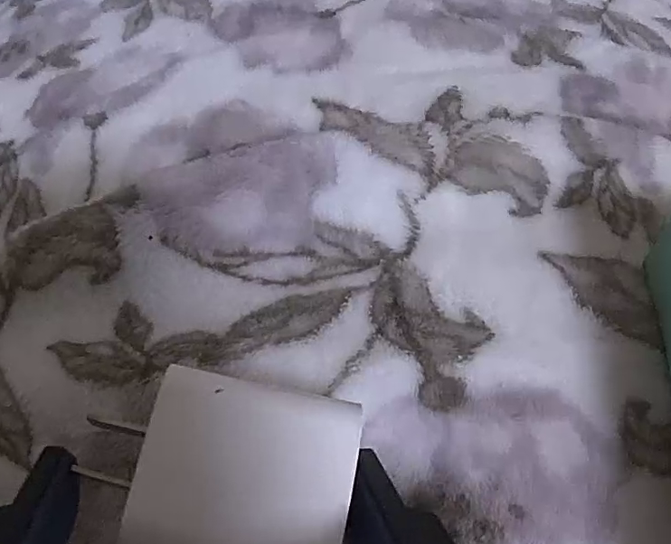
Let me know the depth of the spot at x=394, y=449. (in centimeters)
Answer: 12.7
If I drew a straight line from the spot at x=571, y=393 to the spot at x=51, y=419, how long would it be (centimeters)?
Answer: 13.7
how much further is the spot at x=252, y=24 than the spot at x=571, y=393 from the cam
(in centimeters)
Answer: 8.1
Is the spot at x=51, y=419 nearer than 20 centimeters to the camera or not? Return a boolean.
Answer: True
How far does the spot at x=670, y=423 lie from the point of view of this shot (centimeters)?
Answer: 12.9
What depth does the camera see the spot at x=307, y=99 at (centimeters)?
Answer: 18.9
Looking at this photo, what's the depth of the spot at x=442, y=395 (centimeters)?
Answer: 13.4
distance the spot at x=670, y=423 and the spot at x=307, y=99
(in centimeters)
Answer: 15.4
